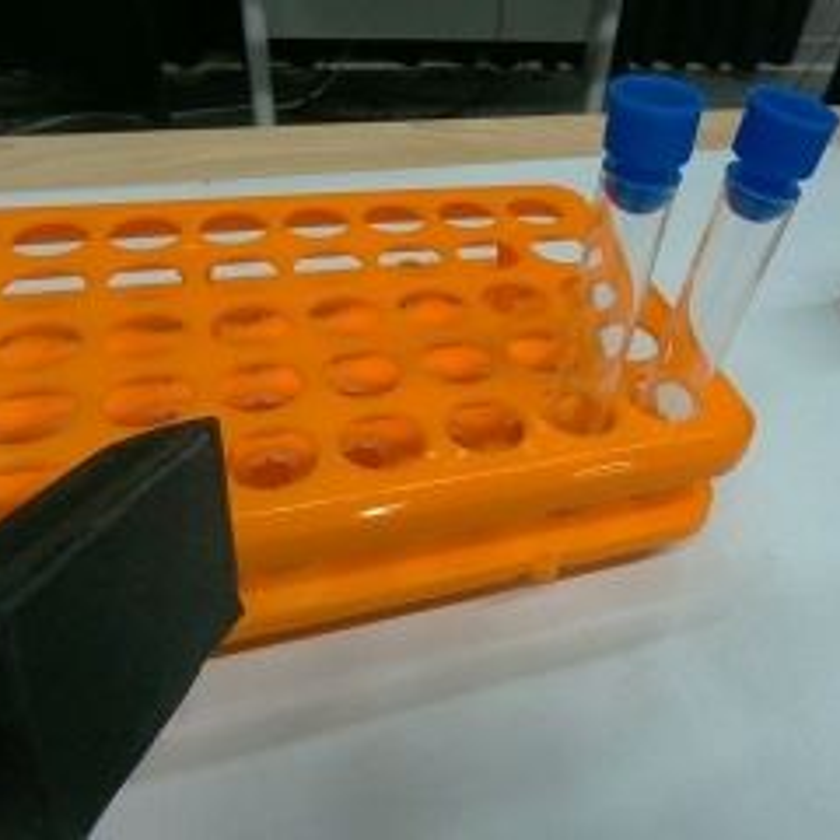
Would cropping away the right half of the photo leave the test tube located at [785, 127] in it? -> no
If you kept only the pixel columns with index below width / 2, would the test tube still be visible? -> no
